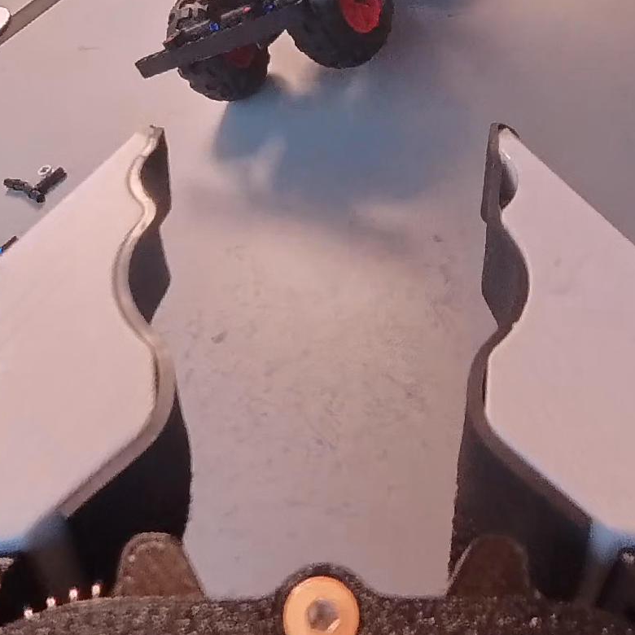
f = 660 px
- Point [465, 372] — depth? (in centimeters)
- 21.2 cm
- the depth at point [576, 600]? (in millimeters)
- 74 mm
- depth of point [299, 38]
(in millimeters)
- 257 mm
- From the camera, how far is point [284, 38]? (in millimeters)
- 346 mm
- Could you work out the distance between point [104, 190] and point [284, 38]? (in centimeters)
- 27.3 cm
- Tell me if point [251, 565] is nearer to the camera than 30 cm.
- Yes
